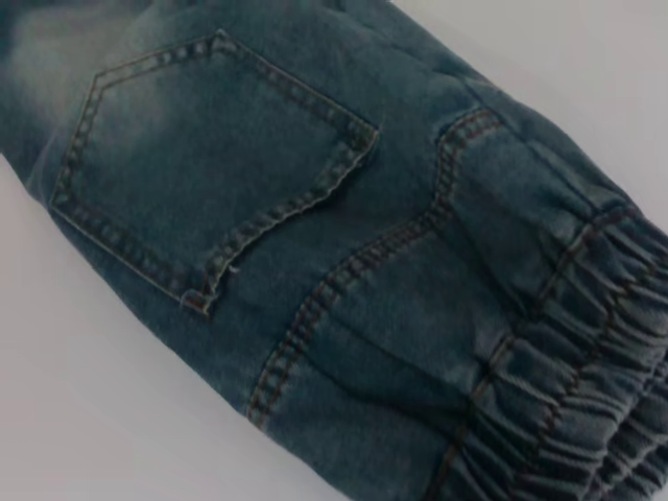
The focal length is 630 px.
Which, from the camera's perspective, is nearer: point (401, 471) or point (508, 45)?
point (401, 471)

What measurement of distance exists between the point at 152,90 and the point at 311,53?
8.0 cm

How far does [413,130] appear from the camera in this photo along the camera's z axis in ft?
0.88

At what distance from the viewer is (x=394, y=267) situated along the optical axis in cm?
25.2

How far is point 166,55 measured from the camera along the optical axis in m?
0.32

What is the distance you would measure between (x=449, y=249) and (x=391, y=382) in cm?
5.9

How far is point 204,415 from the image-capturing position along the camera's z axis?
267 mm

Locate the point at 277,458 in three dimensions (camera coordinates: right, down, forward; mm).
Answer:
(-26, 83, 254)

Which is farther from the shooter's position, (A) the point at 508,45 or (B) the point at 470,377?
(A) the point at 508,45

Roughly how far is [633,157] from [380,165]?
114 mm

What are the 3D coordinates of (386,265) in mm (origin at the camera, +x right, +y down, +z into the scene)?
(18, 6, 252)

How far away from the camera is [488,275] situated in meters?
0.25

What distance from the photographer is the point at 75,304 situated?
301 millimetres

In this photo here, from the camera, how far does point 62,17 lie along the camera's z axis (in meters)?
0.34

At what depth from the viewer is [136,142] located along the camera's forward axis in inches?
11.90

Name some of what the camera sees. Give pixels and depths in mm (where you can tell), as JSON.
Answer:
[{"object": "elastic waist", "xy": [585, 407]}, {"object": "pocket", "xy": [209, 167], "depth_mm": 289}]

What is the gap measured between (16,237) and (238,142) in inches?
5.10
